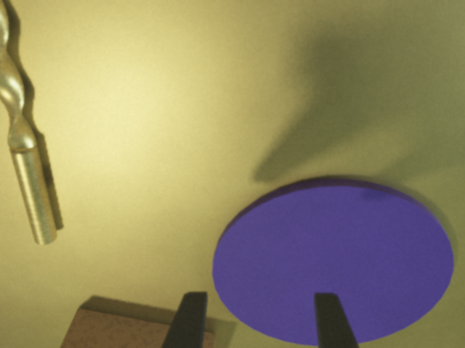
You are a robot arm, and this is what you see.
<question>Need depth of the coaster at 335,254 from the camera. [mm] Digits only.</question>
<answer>155</answer>
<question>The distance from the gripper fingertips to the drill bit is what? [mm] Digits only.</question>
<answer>87</answer>
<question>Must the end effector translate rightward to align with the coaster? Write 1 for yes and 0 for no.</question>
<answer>1</answer>
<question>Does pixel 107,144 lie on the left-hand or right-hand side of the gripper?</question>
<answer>left</answer>
